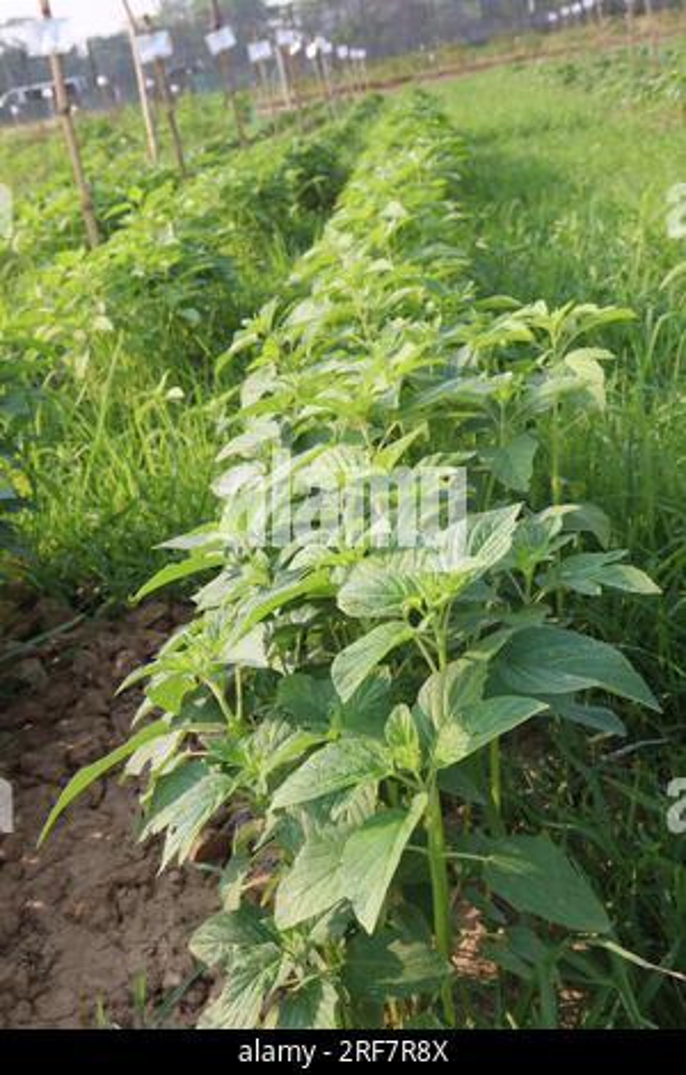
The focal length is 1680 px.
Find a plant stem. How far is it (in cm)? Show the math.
Position in the image: (440, 893)
Opposite edges: (433, 778), (451, 1025)
Span in the image = √((451 − 433)² + (1025 − 778)²) = 248 px
Real span ≈ 24.7 cm
Distance = focal length × real span ÷ span in the image = 1680 × 24.7 ÷ 248 = 167.3 cm
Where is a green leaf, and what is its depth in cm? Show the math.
Position in the image: (568, 666)
Opposite edges: (499, 655), (648, 687)
Span in the image = √((648 − 499)² + (687 − 655)²) = 152 px
Real span ≈ 15.6 cm
Distance = focal length × real span ÷ span in the image = 1680 × 15.6 ÷ 152 = 172.4 cm
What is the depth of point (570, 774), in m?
2.17
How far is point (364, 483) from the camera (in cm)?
203.4
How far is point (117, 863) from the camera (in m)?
2.31
